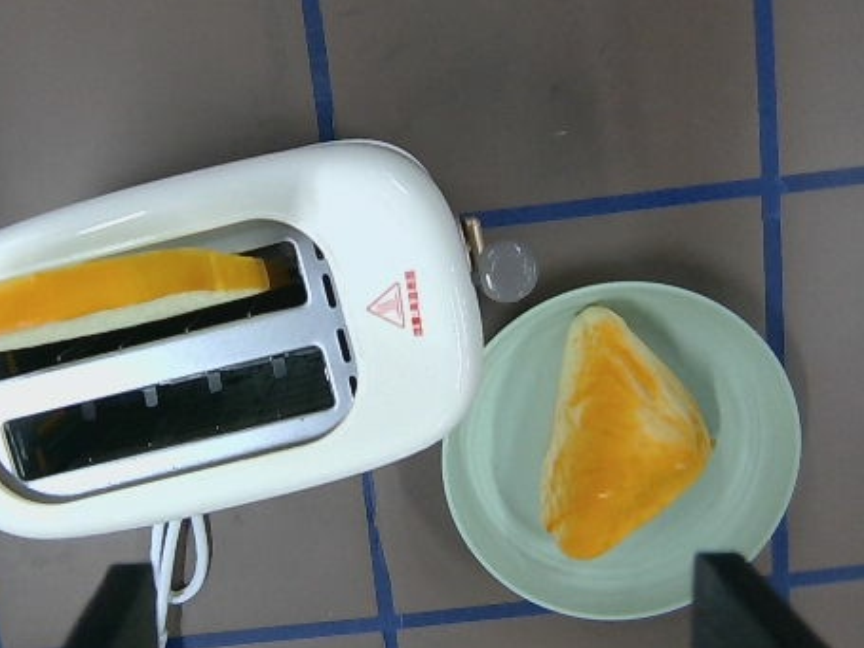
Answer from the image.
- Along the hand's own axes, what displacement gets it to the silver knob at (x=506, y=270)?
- Right by 2.9in, up by 0.5in and forward by 13.4in
